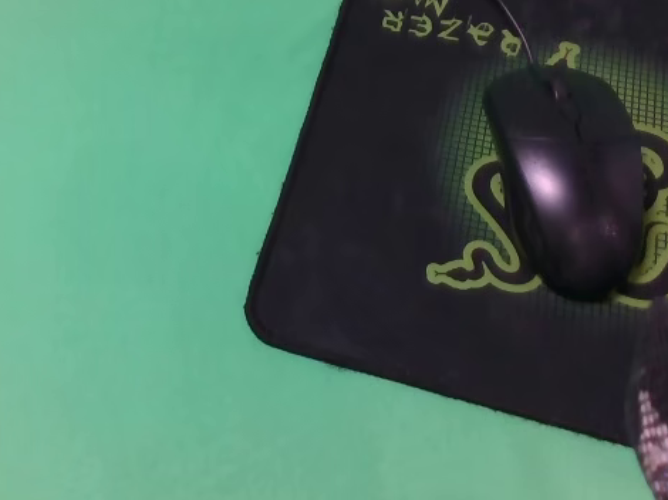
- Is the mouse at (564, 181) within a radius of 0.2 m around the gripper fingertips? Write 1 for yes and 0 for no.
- 0
